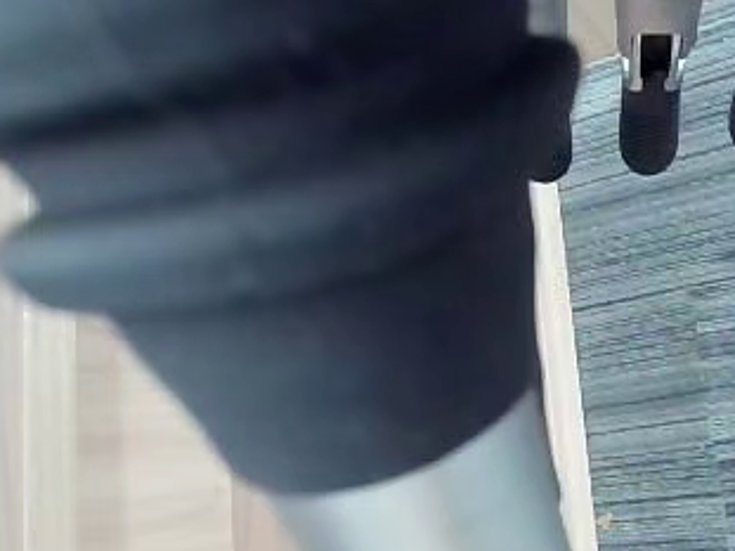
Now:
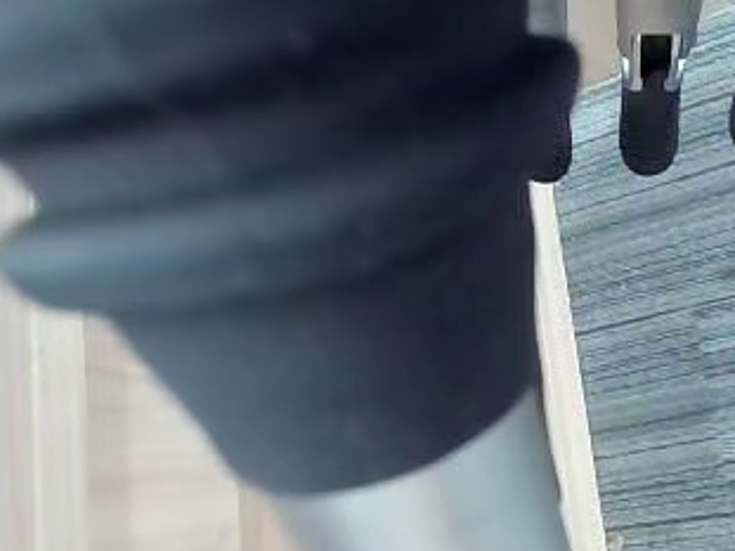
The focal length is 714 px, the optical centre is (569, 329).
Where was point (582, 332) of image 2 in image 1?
[579, 309]
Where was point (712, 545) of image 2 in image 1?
[699, 523]
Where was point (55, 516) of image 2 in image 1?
[42, 464]
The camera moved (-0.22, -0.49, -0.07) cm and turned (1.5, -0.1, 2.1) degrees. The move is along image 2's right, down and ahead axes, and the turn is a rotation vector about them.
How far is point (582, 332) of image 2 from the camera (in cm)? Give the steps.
Match in image 1: (579, 309)
Lens distortion: small
With the camera's turn undone = (579, 309) rotated by (-1.5, 0.1, -2.1) degrees = (580, 327)
Disparity in y = 327 - 332 = -5 px, too small to triangulate
Depth by eye ≈ 67.0 cm
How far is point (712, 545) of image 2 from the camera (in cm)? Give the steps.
Match in image 1: (699, 523)
Lens distortion: small
With the camera's turn undone = (699, 523) rotated by (-1.5, 0.1, -2.1) degrees = (709, 538)
Disparity in y = 538 - 545 = -7 px, too small to triangulate
Depth by eye ≈ 59.7 cm
